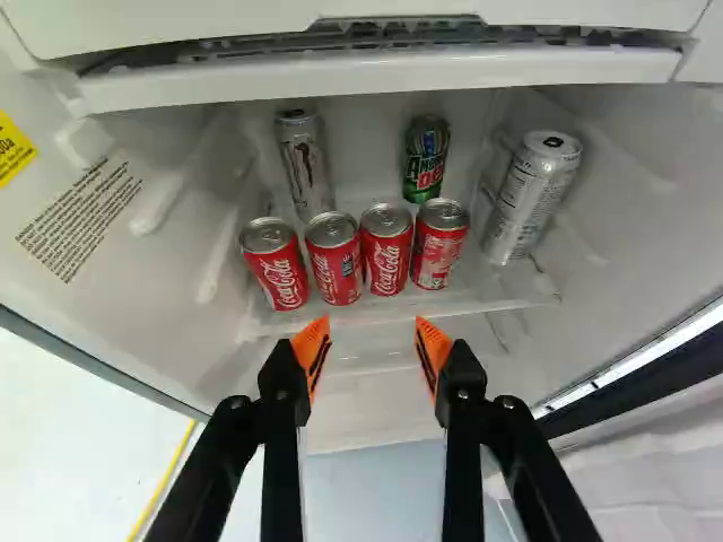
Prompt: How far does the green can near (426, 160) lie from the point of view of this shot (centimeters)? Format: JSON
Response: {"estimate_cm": 39.7}

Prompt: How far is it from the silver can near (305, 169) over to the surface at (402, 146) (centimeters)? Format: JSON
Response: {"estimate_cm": 16.6}

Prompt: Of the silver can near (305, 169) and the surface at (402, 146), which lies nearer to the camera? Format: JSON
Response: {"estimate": "silver can near (305, 169)"}

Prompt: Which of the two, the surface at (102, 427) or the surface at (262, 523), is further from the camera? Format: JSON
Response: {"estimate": "surface at (102, 427)"}

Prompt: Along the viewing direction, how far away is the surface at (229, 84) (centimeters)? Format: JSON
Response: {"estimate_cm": 13.8}

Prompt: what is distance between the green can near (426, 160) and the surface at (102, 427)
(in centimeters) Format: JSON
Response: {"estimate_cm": 88.5}

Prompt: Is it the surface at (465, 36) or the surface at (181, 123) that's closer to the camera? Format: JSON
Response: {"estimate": "surface at (465, 36)"}

